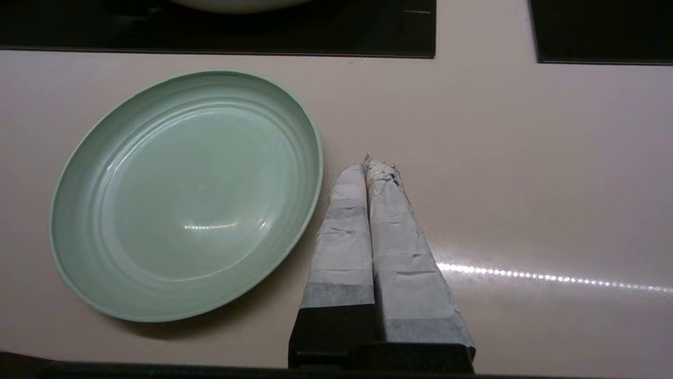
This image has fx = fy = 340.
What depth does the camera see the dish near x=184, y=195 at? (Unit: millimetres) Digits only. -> 259
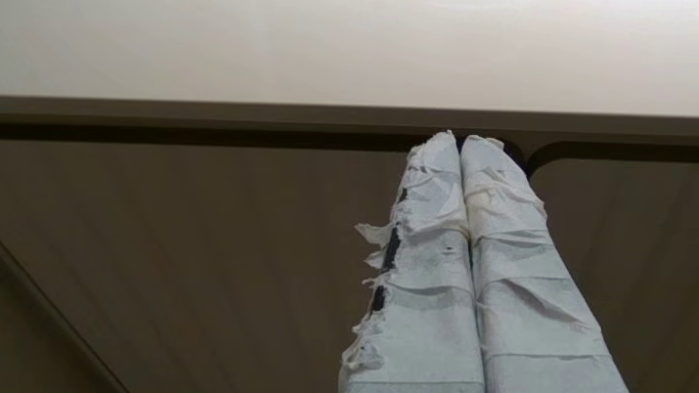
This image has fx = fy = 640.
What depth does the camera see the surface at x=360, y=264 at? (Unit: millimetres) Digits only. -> 507
